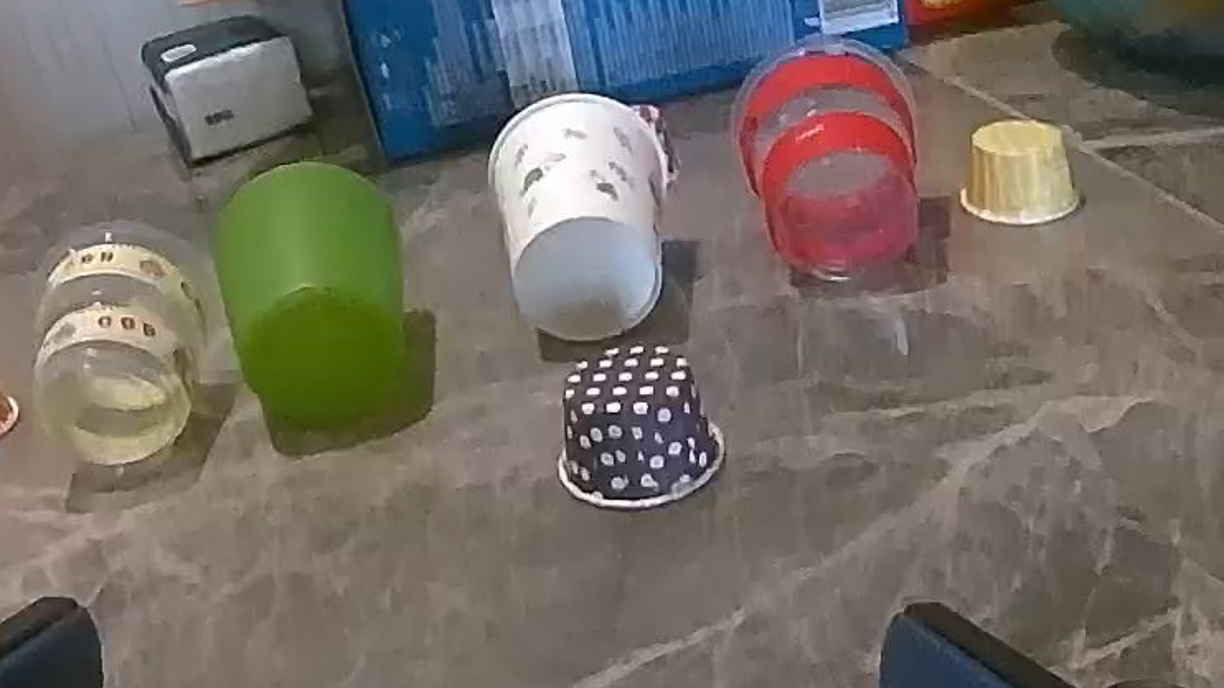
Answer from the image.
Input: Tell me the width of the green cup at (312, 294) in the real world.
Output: Roughly 6.1 cm.
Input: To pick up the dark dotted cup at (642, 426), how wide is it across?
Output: It's about 4.4 cm across.
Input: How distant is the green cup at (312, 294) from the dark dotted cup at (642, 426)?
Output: Around 12.1 cm, point to point.
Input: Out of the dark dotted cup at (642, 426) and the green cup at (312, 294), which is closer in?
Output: The dark dotted cup.
